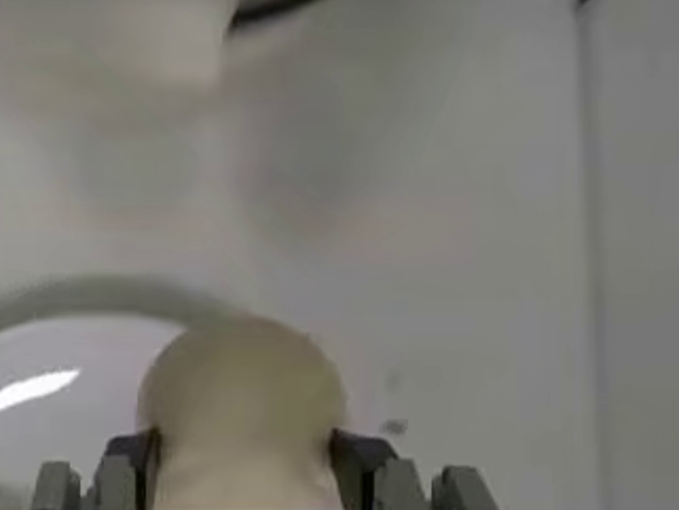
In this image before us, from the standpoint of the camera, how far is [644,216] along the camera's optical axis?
493 mm

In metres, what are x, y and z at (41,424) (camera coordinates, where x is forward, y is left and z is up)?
(0.389, 0.179, -0.102)

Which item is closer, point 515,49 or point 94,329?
point 94,329

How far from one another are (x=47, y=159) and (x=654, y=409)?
418 mm

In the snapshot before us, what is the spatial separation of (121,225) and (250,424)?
253 mm

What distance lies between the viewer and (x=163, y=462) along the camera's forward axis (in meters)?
0.212

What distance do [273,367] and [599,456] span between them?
1.203ft

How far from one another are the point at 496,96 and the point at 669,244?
16.9cm

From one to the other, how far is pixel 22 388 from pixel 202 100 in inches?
8.85

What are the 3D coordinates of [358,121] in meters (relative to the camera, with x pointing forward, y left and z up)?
(0.516, -0.011, 0.096)

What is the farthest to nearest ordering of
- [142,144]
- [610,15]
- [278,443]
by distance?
[610,15]
[142,144]
[278,443]

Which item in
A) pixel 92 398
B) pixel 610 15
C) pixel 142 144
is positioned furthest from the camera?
pixel 610 15

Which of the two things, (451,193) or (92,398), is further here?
(451,193)

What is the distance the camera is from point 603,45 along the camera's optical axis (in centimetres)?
53.5

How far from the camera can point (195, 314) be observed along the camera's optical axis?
1.462 ft

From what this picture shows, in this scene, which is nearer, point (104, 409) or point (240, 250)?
point (104, 409)

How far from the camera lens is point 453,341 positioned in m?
0.518

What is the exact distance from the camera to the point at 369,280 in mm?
499

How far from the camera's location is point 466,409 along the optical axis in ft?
1.684

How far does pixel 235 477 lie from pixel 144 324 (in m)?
0.230

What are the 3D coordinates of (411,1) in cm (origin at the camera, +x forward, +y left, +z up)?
(54.9, -5.1, 19.1)

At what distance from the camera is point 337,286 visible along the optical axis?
0.489 metres

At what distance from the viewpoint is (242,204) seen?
0.471m
